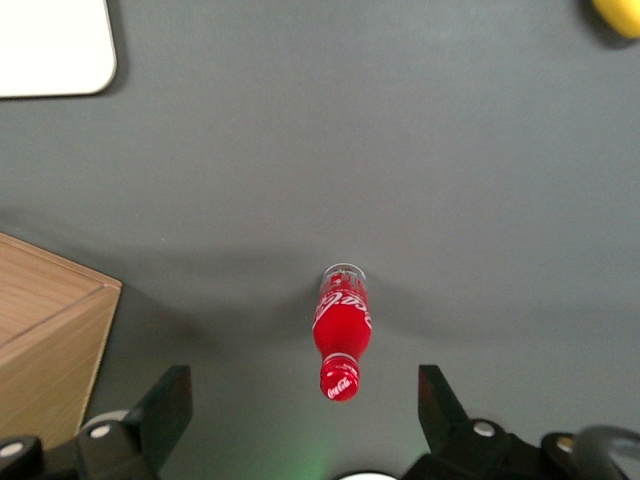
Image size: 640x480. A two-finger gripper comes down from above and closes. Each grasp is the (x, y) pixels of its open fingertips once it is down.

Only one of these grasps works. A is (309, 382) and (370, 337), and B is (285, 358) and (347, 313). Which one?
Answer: A

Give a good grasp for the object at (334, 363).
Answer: [[307, 360], [372, 360]]

